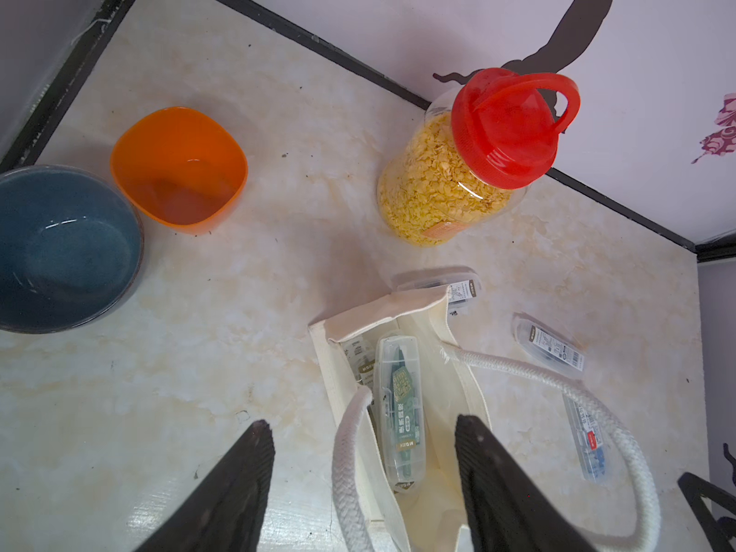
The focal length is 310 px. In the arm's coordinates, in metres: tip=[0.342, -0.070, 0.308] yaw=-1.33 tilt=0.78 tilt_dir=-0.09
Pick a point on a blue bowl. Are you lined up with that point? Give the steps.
Blue bowl: pixel (40, 251)
Where the gripper would land, going straight down: (284, 374)
Offset right in the image: about -0.248 m
Offset up in the image: about 0.115 m
Image right, in the arm's axes = (cos(yaw), sin(yaw)) = (cos(-1.33), sin(-1.33)) = (0.238, -0.971)
Image up, in the arm's axes = (-sin(yaw), cos(yaw)) = (0.971, 0.238)
Move = offset right * image right + offset up * image up = -0.248 * (0.238, -0.971) + 0.115 * (0.971, 0.238) = (0.053, 0.268) m
Target = tip + move = (0.342, -0.070) + (0.053, 0.268) = (0.395, 0.198) m
Distance to move = sqrt(0.053^2 + 0.268^2) = 0.273 m
Lined up (within 0.02 m)? 0.273 >= 0.02, so no
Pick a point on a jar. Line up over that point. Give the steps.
Jar: pixel (482, 146)
Where the gripper would land, going straight down: (284, 374)
Offset right in the image: about 0.143 m
Offset up in the image: about 0.188 m
Image right, in the arm's axes = (cos(yaw), sin(yaw)) = (cos(-1.33), sin(-1.33)) = (0.238, -0.971)
Image up, in the arm's axes = (-sin(yaw), cos(yaw)) = (0.971, 0.238)
Move = offset right * image right + offset up * image up = 0.143 * (0.238, -0.971) + 0.188 * (0.971, 0.238) = (0.217, -0.094) m
Target = tip + move = (0.342, -0.070) + (0.217, -0.094) = (0.559, -0.164) m
Distance to move = sqrt(0.217^2 + (-0.094)^2) = 0.236 m
Lined up to begin with (within 0.02 m)? 0.236 >= 0.02, so no
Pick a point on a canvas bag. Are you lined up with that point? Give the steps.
Canvas bag: pixel (427, 522)
Where the gripper would land, going straight down: (284, 374)
Offset right in the image: about 0.127 m
Offset up in the image: about -0.118 m
Image right, in the arm's axes = (cos(yaw), sin(yaw)) = (cos(-1.33), sin(-1.33)) = (0.238, -0.971)
Image up, in the arm's axes = (-sin(yaw), cos(yaw)) = (0.971, 0.238)
Move = offset right * image right + offset up * image up = 0.127 * (0.238, -0.971) + (-0.118) * (0.971, 0.238) = (-0.084, -0.151) m
Target = tip + move = (0.342, -0.070) + (-0.084, -0.151) = (0.258, -0.221) m
Distance to move = sqrt((-0.084)^2 + (-0.151)^2) = 0.173 m
Lined up (within 0.02 m)? 0.173 >= 0.02, so no
